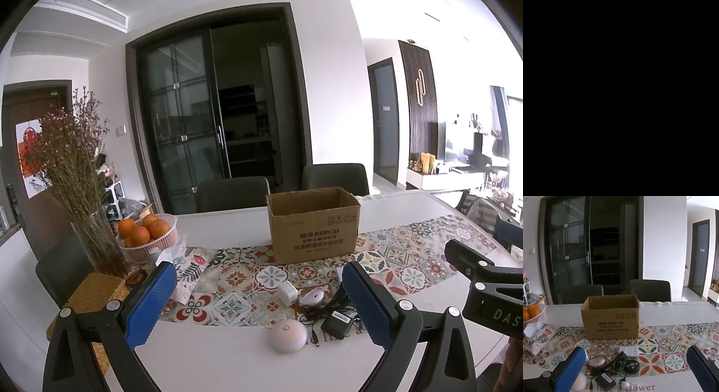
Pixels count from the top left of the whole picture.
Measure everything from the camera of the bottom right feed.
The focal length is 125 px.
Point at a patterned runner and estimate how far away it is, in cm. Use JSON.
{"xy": [676, 340], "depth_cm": 53.3}
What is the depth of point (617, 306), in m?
0.620
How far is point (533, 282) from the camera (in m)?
1.514
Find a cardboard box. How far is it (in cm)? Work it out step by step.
Pixel: (611, 316)
Endpoints: (581, 317), (639, 316)
Size in pixels = sqrt((639 - 581)^2 + (317 - 316)^2) = 58 px
Real size: about 23.2 cm
Distance from the camera = focal length * real size / size in pixels = 125 * 23.2 / 58 = 50.0 cm
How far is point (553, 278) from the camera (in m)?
1.631
